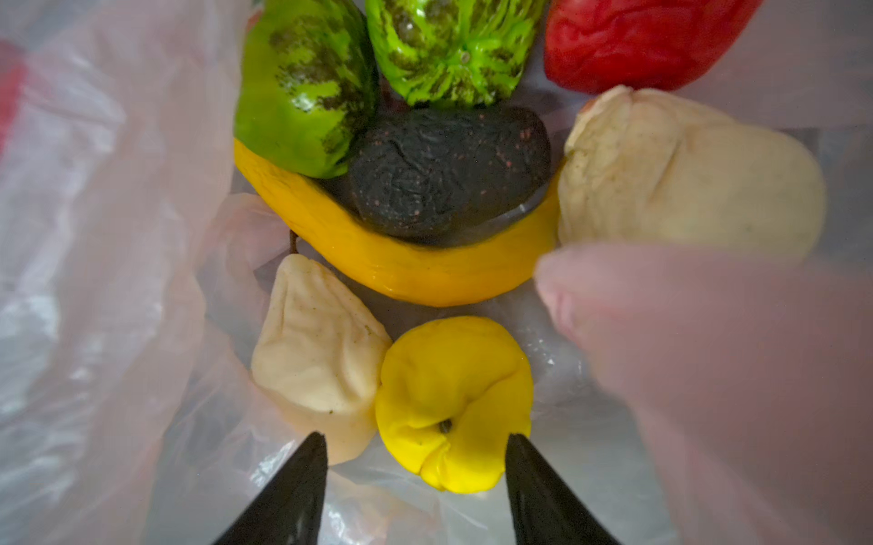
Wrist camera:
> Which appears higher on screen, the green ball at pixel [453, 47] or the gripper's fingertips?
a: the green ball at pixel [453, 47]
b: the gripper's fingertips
a: the green ball at pixel [453, 47]
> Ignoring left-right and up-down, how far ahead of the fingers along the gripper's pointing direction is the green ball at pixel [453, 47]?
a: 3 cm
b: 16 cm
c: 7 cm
c: 7 cm
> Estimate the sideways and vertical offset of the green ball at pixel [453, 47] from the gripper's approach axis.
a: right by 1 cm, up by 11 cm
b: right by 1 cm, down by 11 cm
a: right by 1 cm, up by 11 cm
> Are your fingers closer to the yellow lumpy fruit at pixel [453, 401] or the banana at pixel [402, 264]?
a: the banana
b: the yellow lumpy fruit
b: the yellow lumpy fruit
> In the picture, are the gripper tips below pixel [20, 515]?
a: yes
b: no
b: no
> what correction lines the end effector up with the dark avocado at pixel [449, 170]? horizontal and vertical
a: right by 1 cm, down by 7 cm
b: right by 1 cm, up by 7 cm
b: right by 1 cm, up by 7 cm
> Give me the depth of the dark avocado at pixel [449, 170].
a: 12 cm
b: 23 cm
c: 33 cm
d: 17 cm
a: 12 cm
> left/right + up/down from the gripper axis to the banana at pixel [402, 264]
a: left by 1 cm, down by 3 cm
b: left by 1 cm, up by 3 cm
b: left by 1 cm, up by 3 cm
